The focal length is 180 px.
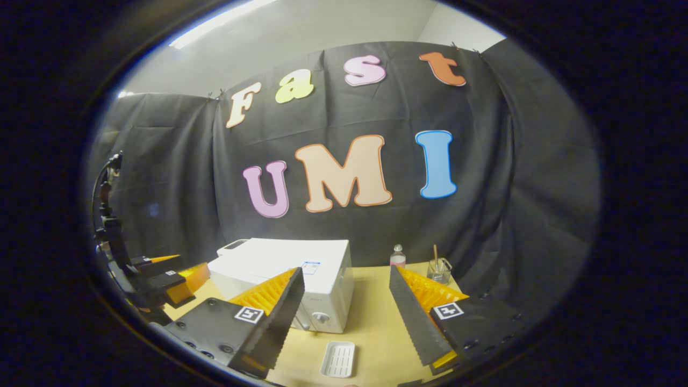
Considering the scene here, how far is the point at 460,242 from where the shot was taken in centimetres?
63.8

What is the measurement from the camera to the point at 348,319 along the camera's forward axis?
17.18 inches

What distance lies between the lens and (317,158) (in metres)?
0.684

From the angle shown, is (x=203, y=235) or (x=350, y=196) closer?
(x=350, y=196)

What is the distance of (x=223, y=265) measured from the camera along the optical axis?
0.406m

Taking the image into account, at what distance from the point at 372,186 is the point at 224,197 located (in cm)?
86.6

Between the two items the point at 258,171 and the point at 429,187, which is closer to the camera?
the point at 429,187

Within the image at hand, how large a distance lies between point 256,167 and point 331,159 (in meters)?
0.410

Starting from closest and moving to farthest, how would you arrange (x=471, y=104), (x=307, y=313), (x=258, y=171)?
(x=307, y=313)
(x=471, y=104)
(x=258, y=171)

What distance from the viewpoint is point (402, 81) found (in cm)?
54.6

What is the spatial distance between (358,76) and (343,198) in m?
0.633

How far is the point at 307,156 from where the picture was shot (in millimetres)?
691

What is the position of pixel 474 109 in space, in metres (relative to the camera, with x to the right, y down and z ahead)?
(0.580, -0.454, 0.497)

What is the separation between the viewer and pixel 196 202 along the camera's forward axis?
786 millimetres

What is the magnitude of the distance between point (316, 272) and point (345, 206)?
371mm

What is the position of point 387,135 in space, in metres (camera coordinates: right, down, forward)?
(0.166, -0.279, 0.610)

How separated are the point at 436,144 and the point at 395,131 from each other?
0.172 metres

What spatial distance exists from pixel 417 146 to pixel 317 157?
401 millimetres

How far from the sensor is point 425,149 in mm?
590

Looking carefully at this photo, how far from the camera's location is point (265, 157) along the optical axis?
759 mm

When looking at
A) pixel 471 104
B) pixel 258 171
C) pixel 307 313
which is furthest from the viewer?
pixel 258 171

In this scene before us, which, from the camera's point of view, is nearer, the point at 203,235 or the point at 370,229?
the point at 370,229

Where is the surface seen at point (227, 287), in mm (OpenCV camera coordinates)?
(-359, 308, 375)
